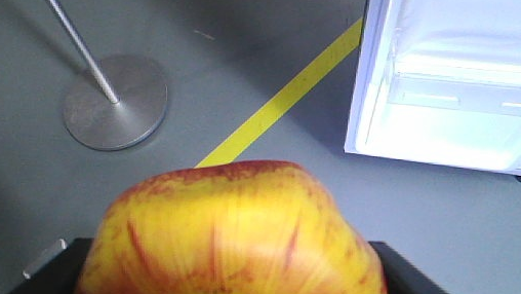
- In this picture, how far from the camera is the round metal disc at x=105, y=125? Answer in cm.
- 126.2 cm
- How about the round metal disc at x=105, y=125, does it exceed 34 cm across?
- no
